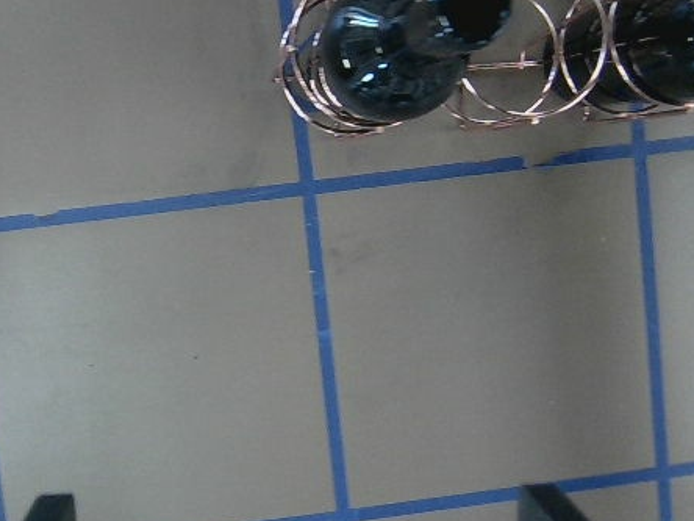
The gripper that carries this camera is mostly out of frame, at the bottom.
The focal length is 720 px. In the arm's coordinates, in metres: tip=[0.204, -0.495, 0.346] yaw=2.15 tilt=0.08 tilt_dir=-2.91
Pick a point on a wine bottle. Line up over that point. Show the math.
Wine bottle: at (399, 35)
Going straight down, the gripper lands at: (244, 310)
Error right in the picture ≈ 0.062 m
Error up in the picture ≈ 0.140 m
Picture right, in the arm's axes = (cos(yaw), sin(yaw)) = (cos(2.15), sin(2.15)) = (-0.547, 0.837)
Picture up, in the arm's axes = (-sin(yaw), cos(yaw)) = (-0.837, -0.547)
Move = error right × picture right + error up × picture up = 0.062 × (-0.547, 0.837) + 0.140 × (-0.837, -0.547) = (-0.151, -0.025) m
New position = tip + move = (0.204, -0.495) + (-0.151, -0.025) = (0.053, -0.520) m
Distance to move = √((-0.151)² + (-0.025)²) = 0.153 m
Lined up to begin with (within 0.02 m)? 0.153 ≥ 0.02, so no
